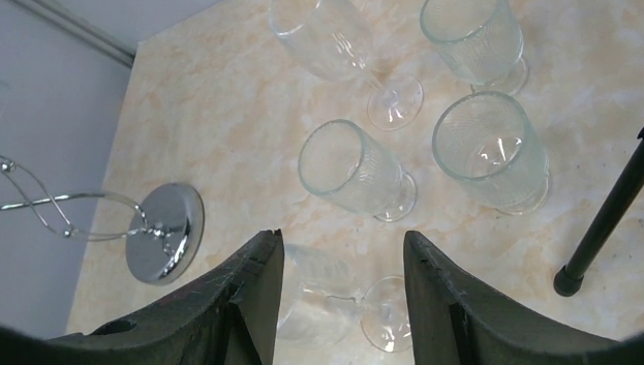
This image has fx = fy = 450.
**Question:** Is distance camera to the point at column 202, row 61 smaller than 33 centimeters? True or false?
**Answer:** false

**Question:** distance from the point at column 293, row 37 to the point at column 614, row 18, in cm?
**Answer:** 28.8 centimeters

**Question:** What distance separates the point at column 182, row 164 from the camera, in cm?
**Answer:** 69.4 centimeters

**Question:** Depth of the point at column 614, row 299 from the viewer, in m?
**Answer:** 0.316 meters

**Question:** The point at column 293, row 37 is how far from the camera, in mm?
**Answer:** 358 millimeters

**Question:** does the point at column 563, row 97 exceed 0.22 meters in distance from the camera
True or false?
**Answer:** true

